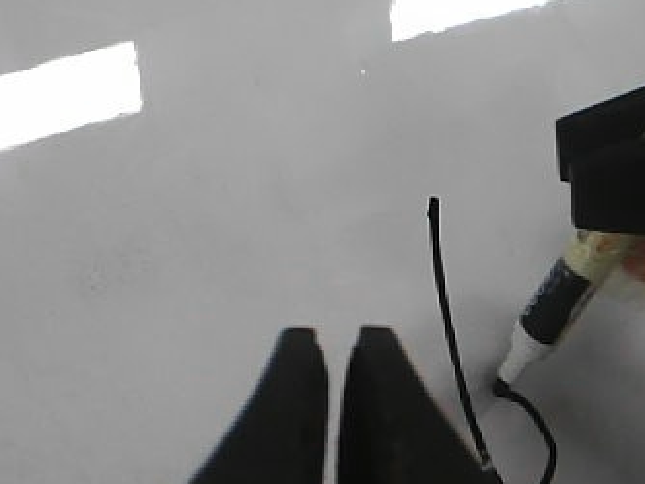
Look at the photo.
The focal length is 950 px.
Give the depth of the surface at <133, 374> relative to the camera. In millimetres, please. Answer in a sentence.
The surface at <133, 374> is at a depth of 267 millimetres.

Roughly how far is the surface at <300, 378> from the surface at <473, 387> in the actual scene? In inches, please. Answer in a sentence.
The actual distance between the surface at <300, 378> and the surface at <473, 387> is close to 9.1 inches.

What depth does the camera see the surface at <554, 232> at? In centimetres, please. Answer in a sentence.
The estimated depth of the surface at <554, 232> from the camera is 36.5 centimetres.

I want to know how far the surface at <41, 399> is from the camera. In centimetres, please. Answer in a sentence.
In this image, the depth of the surface at <41, 399> is roughly 25.3 centimetres.

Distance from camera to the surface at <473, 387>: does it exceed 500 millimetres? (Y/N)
N

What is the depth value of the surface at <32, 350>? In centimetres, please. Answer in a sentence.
The surface at <32, 350> sits 25.6 centimetres from the camera.

